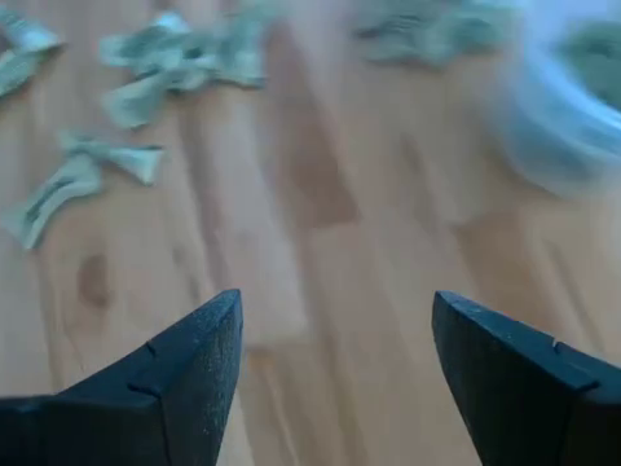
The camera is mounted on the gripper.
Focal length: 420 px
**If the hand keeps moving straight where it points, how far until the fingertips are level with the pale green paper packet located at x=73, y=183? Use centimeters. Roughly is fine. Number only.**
15

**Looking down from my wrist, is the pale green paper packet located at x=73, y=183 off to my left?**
yep

